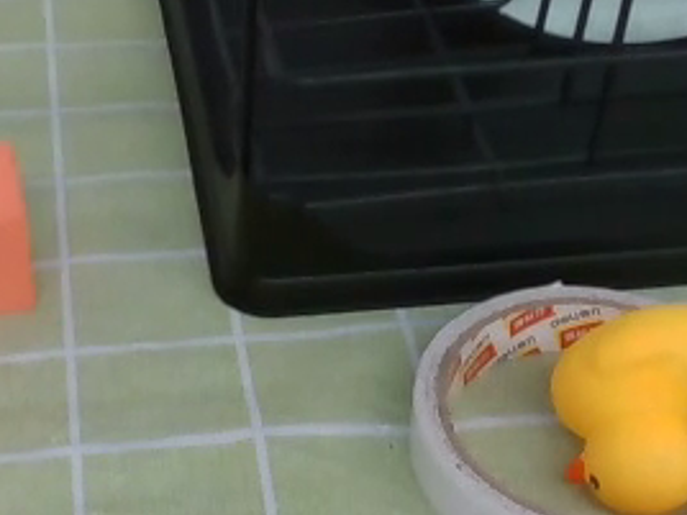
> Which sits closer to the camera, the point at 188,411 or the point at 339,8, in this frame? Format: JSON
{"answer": "point at 188,411"}
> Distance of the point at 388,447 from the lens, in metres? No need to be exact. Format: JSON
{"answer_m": 0.43}
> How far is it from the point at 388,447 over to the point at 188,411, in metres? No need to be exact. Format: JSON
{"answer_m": 0.06}
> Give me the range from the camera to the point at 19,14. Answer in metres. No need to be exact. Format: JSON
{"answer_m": 0.60}
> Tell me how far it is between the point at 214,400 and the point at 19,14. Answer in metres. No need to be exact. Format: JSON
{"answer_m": 0.23}
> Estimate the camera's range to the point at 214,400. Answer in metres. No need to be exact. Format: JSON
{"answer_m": 0.44}
